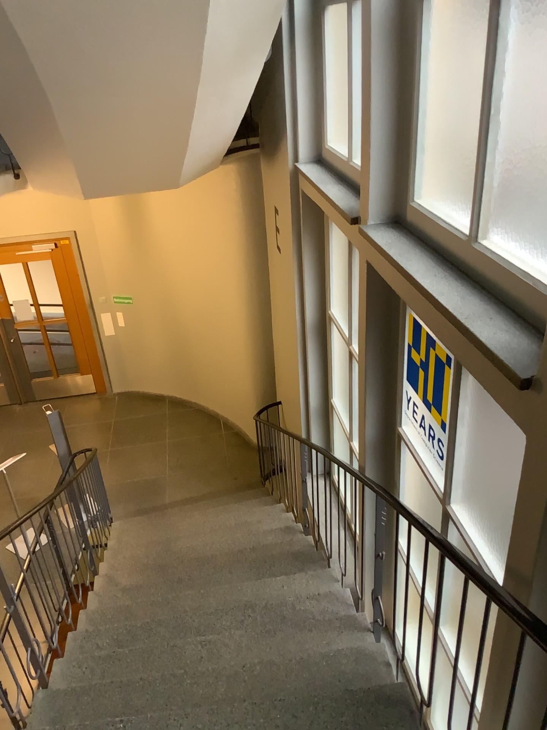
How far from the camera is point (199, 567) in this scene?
4.25 m

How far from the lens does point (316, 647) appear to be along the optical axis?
288cm

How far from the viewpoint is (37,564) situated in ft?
10.4

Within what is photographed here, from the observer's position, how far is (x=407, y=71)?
8.40ft

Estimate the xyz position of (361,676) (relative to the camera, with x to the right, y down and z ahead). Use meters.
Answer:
(0.39, 1.37, 2.60)

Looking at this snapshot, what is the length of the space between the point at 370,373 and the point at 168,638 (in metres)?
1.78

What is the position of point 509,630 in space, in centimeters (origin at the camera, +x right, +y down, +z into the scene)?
(58, 66, 147)

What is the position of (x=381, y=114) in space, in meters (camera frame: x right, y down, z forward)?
(0.48, -1.07, 2.67)

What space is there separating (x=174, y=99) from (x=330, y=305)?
1758 millimetres

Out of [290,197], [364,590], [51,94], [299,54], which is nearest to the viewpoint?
[51,94]

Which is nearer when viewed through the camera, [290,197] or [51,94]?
[51,94]

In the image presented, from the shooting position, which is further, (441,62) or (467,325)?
(441,62)

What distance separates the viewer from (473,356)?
1881 mm

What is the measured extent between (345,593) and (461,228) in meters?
2.17

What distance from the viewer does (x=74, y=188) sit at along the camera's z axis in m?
4.48

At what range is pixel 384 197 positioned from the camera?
282 centimetres

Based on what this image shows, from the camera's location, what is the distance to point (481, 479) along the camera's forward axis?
2.25 m

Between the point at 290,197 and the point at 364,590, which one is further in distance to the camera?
the point at 290,197

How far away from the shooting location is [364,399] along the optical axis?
134 inches

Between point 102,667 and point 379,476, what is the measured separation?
179 centimetres

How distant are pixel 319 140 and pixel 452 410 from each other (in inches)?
97.1

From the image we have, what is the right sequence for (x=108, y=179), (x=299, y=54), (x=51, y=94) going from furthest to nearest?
(x=108, y=179) > (x=299, y=54) > (x=51, y=94)

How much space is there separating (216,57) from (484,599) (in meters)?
2.64
